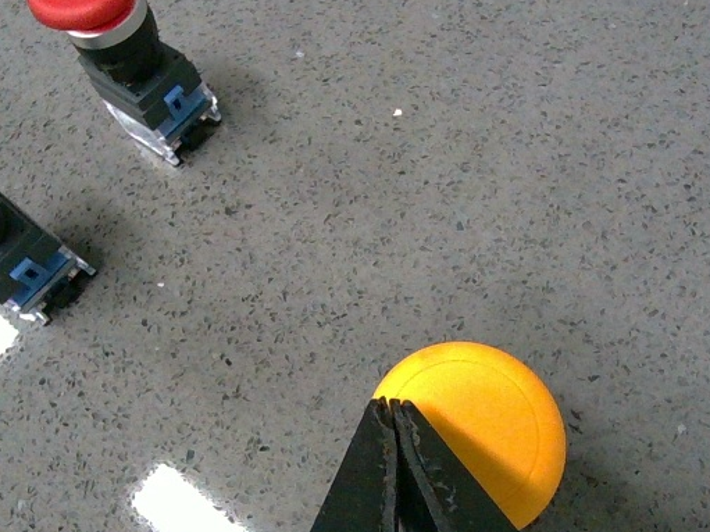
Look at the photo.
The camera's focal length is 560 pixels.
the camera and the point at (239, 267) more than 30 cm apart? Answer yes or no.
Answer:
no
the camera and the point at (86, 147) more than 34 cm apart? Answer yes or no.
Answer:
no
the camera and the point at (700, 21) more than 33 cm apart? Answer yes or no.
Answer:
no
